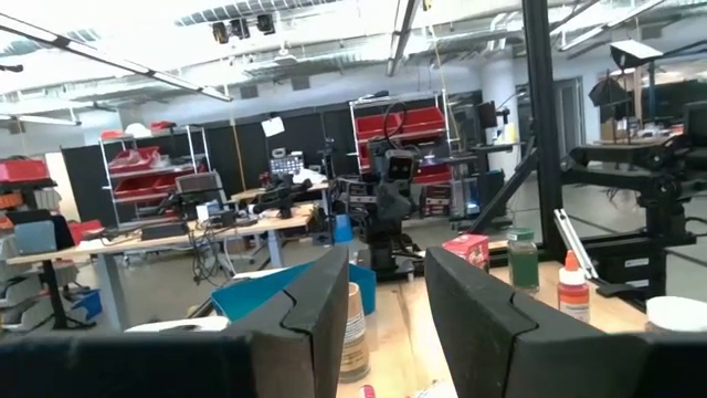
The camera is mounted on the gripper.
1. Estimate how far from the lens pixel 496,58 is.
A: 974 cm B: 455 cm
B
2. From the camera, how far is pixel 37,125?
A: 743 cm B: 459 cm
B
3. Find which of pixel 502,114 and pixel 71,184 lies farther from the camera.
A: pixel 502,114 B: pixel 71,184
B
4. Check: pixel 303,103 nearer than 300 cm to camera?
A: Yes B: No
B
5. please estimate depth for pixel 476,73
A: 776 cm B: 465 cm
B
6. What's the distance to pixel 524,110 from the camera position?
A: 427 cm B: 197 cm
A
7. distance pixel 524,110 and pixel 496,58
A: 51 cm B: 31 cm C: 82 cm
C
